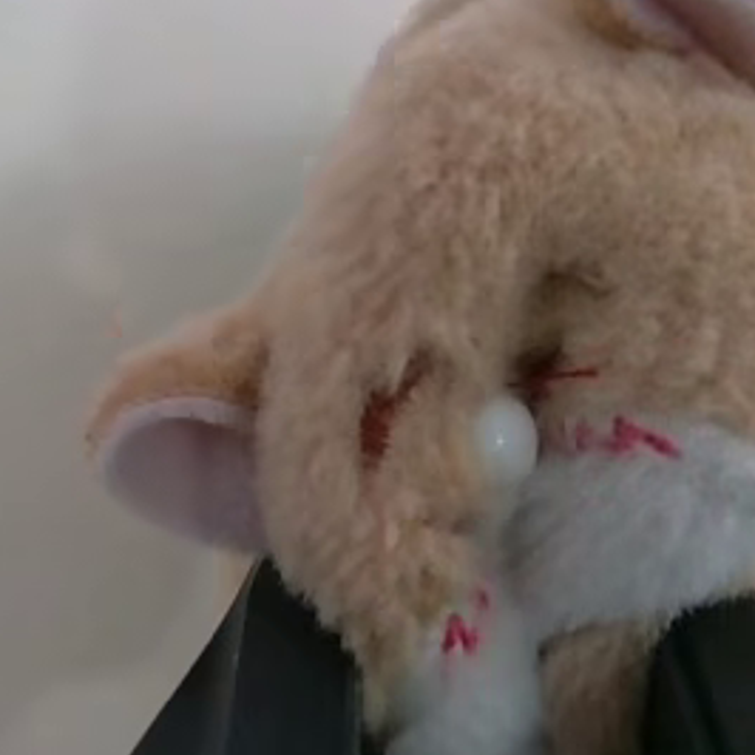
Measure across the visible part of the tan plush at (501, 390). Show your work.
Real size: about 3.9 cm
Opposite edges: (296, 220), (743, 592)
Size in pixels = sqrt((743 - 296)^2 + (592 - 220)^2) = 582 px
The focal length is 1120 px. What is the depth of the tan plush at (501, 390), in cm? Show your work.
Depth = focal length * real size / size in pixels = 1120 * 3.9 / 582 = 7.5 cm
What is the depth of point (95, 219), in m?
0.24
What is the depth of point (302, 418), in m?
0.07
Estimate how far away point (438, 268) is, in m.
0.07
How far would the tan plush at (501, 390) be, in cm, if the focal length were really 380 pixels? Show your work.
Depth = focal length * real size / size in pixels = 380 * 3.9 / 582 = 2.5 cm
